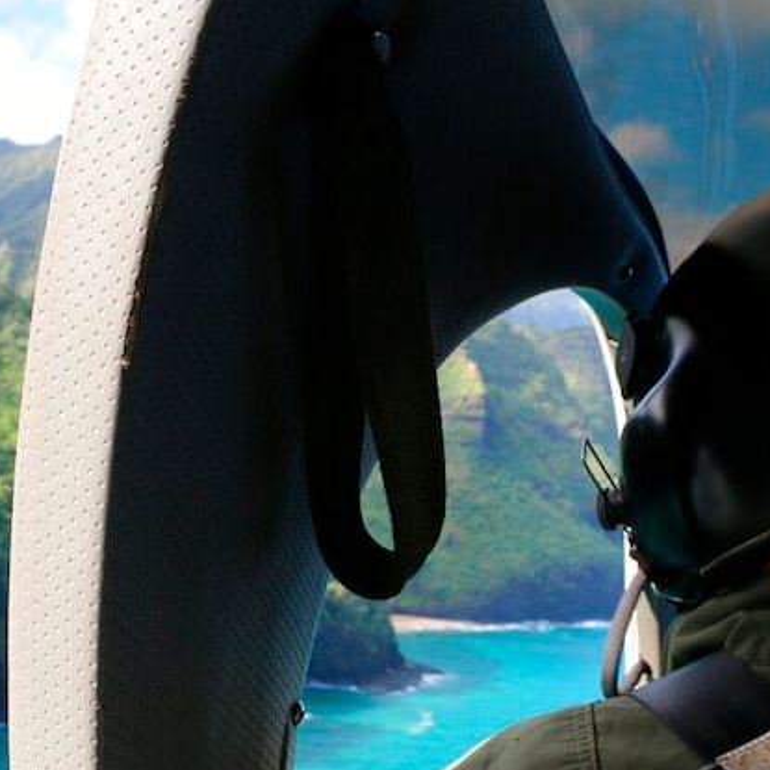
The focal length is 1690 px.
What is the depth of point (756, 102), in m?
1.52
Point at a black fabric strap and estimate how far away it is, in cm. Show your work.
Position in the image: (364, 321)
Edges: (353, 15), (381, 594)
Apparent size = sqrt((381 - 353)**2 + (594 - 15)**2) = 580 px
Physical size ~ 30.3 cm
Depth = focal length * physical size / apparent size = 1690 * 30.3 / 580 = 88.3 cm
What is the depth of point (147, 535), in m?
0.83
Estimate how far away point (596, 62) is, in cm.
145.1
